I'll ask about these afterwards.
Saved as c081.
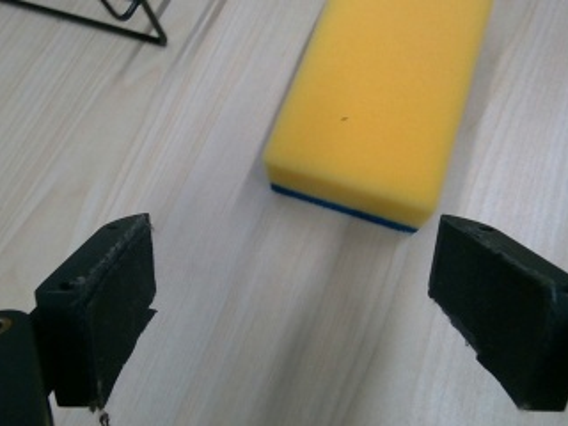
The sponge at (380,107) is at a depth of 0.157 m.
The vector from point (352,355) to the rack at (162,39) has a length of 0.194 m.
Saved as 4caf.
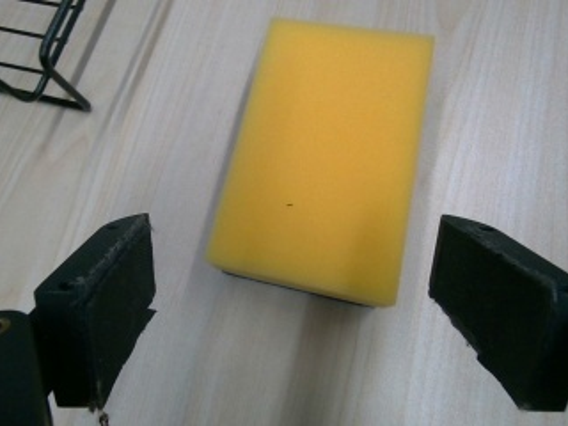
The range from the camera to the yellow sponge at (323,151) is 0.148 m.
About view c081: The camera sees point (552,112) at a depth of 0.188 m.
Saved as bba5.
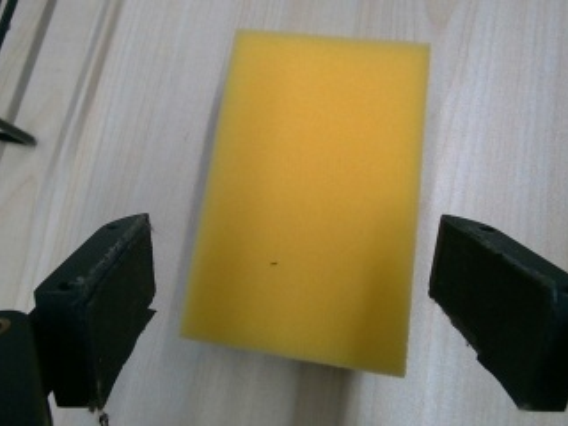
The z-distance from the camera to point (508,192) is 0.160 m.
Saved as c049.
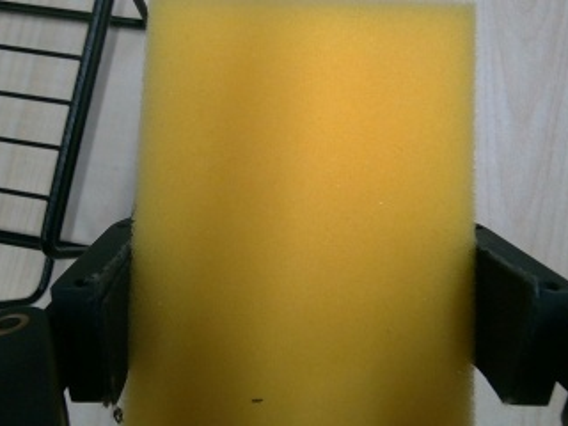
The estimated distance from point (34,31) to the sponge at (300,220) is 0.181 m.
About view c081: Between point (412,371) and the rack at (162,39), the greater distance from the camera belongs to the rack at (162,39).
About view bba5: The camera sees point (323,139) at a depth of 0.129 m.
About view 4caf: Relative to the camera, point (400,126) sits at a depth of 0.150 m.
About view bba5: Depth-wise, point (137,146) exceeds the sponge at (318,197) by 0.042 m.
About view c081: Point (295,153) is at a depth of 0.154 m.
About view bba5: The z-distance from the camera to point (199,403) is 0.145 m.
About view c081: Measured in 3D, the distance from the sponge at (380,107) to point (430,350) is 0.101 m.
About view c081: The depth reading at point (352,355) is 0.162 m.
